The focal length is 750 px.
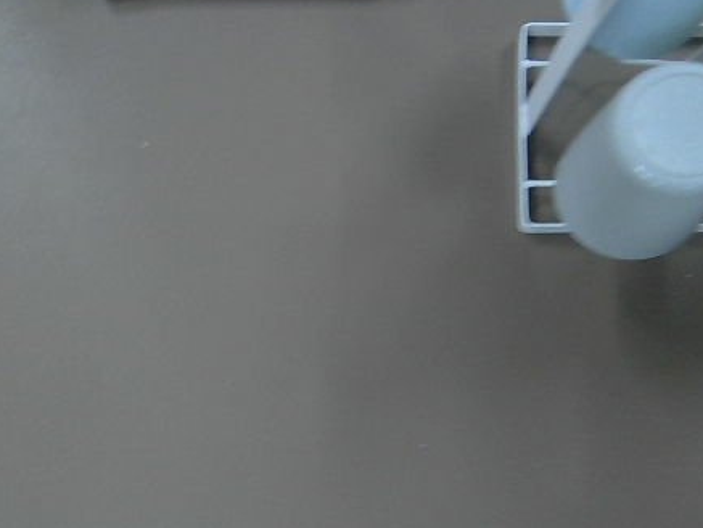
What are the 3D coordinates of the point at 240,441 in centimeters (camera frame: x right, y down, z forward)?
(-6.6, 10.6, 43.8)

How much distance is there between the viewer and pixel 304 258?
1.521ft

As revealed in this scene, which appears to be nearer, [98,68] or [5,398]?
[5,398]

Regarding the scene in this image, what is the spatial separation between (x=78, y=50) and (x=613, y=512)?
440 mm

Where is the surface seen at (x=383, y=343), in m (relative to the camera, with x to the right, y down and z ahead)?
(0.019, 0.048, 0.452)

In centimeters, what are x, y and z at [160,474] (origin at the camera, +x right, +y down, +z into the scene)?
(-11.4, 12.5, 43.4)

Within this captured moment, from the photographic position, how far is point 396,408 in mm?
443

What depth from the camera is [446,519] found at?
1.406 ft

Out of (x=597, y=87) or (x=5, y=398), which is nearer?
(x=5, y=398)

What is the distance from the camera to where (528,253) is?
1.518ft

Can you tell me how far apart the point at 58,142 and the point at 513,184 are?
0.959ft

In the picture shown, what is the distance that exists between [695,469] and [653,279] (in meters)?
0.111

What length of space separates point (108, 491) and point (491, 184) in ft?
0.976

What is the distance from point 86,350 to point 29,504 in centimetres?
9.7

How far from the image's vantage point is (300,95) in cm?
48.7

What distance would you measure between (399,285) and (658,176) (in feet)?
0.592

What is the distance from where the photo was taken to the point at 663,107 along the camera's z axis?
0.316 metres

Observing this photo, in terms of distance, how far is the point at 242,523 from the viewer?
428mm

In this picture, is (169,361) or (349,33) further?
(349,33)

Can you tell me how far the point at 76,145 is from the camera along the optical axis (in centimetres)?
48.0

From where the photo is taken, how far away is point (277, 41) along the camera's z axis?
49.5cm
